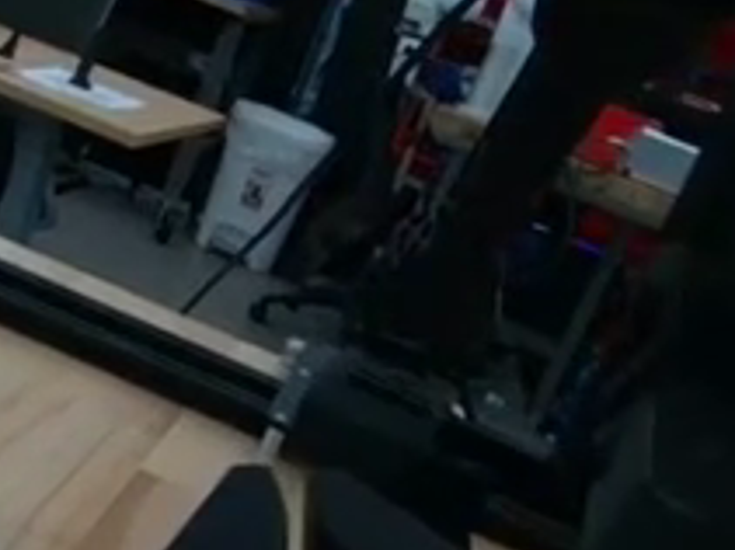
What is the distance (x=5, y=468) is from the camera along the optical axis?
602mm

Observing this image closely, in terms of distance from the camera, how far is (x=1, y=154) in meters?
3.115

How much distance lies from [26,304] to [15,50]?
2431 millimetres

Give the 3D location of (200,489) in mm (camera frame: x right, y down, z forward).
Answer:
(-104, 133, 686)

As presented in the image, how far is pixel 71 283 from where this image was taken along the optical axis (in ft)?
3.021

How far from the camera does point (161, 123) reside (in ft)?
9.720

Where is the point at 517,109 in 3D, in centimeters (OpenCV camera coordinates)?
(6.8, -7.8, 56.0)

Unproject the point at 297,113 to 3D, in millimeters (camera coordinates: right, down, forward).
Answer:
(-320, -699, 4955)

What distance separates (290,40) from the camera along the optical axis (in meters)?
4.950

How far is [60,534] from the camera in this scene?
0.563 metres

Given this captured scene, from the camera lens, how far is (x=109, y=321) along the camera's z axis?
86.4cm

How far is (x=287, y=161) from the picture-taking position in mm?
4890

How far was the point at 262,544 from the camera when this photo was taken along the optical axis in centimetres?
8.5
